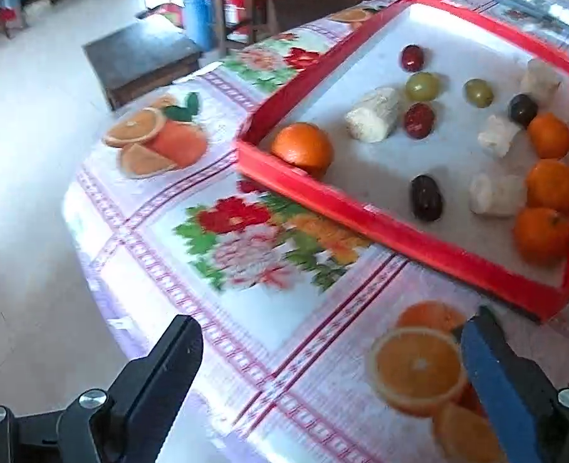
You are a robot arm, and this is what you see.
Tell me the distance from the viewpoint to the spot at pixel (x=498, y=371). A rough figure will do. about 8 cm
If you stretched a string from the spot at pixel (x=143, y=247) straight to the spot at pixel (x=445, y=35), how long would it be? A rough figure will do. about 34 cm
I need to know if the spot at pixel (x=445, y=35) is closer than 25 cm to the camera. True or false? false
